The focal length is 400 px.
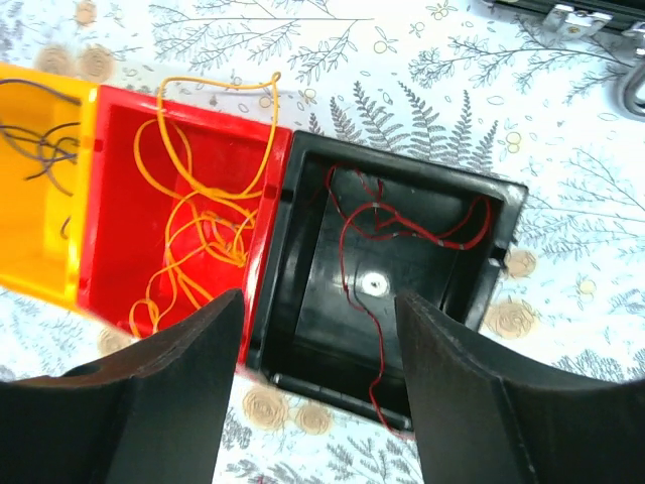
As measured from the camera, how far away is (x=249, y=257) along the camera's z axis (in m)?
0.225

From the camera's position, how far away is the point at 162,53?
29.8 centimetres

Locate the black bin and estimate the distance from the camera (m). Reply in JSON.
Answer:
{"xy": [403, 174], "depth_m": 0.201}

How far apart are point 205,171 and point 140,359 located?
0.795ft

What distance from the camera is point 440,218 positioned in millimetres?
270

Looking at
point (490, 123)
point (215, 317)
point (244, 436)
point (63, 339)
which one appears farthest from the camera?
point (63, 339)

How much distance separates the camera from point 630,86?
22.2cm

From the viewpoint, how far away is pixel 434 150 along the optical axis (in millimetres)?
266

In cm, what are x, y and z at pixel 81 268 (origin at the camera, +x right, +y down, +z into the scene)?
(-15.5, 1.4, 25.2)

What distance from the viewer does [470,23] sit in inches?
9.81

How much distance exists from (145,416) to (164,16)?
1.029 ft

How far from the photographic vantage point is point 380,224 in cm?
28.1

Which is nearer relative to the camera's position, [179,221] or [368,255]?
[368,255]

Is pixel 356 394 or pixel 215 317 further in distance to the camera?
pixel 356 394

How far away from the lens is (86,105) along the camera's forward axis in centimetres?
23.1

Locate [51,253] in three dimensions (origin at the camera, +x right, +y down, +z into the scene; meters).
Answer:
(-0.242, 0.006, 0.349)

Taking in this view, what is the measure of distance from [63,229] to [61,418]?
352 mm

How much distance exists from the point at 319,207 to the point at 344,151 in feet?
0.235
